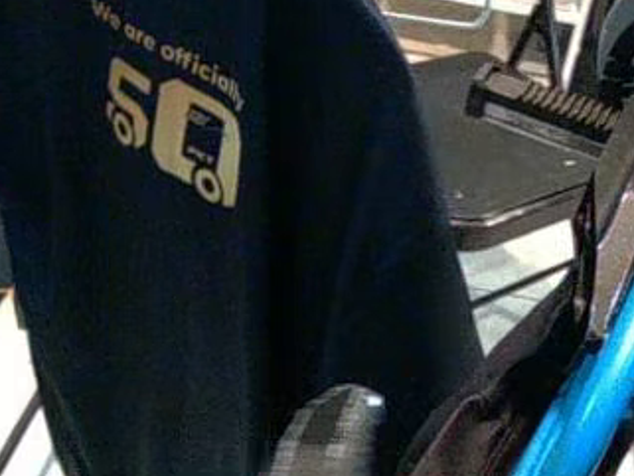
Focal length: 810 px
the camera and the surface at (123,103) less than 34 in apart? (yes/no)
Yes.
How far is the surface at (232,162) away from the surface at (123,103)? Round it. Reply in plain English.
It's about 4 in.
How far into the scene is the surface at (133,34), counting from the camera? Round it. Reply in plain English.
The surface at (133,34) sits about 18 in away.
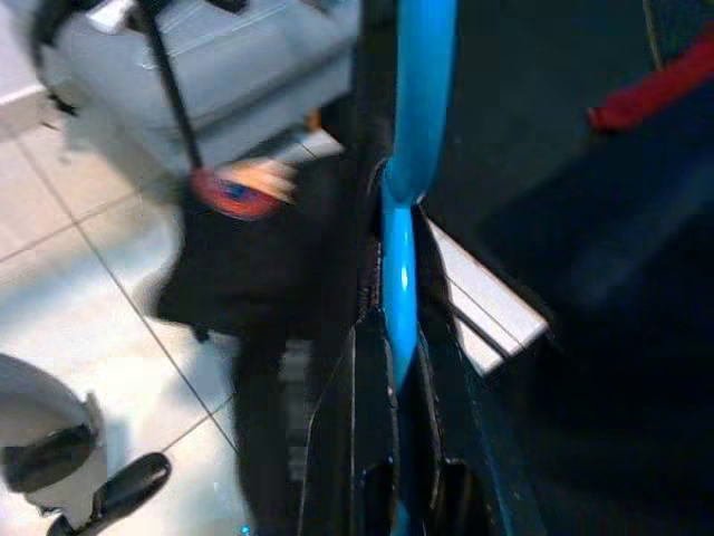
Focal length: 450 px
the camera and the surface at (126,328) less than 81 in apart? (yes/no)
Yes.
How far is the surface at (319,458) away from the surface at (176,411)? Round it. Reply in plain English.
It's about 35 in.
How far into the scene is the surface at (176,411), counting from the camera? Round it. Reply in plain English.
The surface at (176,411) sits about 33 in away.
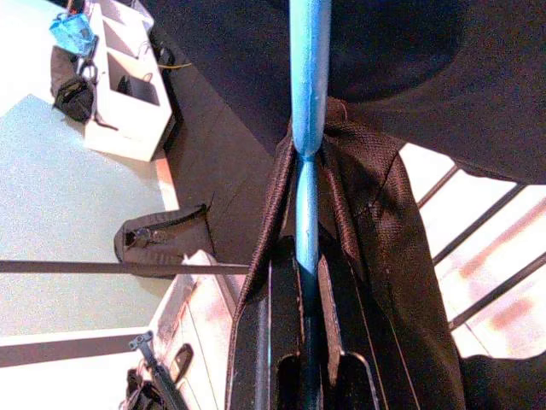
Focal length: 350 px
the camera and the surface at (252,299) less than 4.1 in apart? (yes/no)
Yes.
How far is the surface at (270,273) away from the surface at (297,56)? Round it. Reply in plain English.
It's about 2 in.
How far into the scene is the surface at (347,278), counting from the camera? Round it. Reply in plain English.
The surface at (347,278) sits about 3 in away.
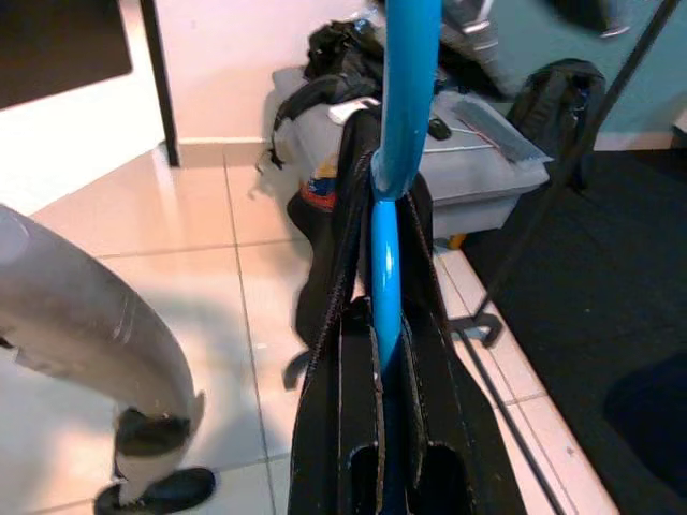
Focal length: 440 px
the camera and the surface at (442,417) less than 1 in apart? (yes/no)
No.
How far is the surface at (499,458) away from the surface at (308,105)? Round it. Reply in plain English.
It's about 40 in.
How far into the scene is the surface at (308,105), counting from the camera? Round it. Reply in plain English.
The surface at (308,105) sits about 39 in away.
